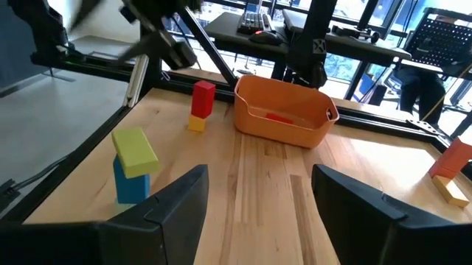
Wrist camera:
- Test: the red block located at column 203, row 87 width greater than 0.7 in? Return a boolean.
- true
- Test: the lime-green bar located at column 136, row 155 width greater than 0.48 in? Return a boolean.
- true
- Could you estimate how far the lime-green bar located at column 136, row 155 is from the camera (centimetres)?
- 22.5 cm or so.
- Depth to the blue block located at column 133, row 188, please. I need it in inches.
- I'd estimate 9.9 in.
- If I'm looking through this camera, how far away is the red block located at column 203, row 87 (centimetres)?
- It's about 42.0 cm away.
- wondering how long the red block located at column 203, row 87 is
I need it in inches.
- I'd guess 2.6 in.
